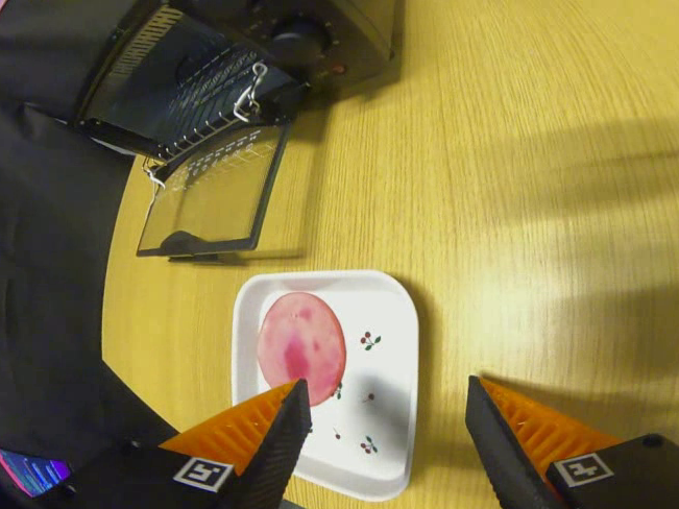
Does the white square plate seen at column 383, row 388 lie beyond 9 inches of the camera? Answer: No
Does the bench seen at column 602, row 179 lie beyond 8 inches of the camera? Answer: No
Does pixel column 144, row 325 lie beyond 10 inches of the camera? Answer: Yes
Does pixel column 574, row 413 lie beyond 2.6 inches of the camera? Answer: Yes
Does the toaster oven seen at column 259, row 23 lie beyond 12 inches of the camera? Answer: No
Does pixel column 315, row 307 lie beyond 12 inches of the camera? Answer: No
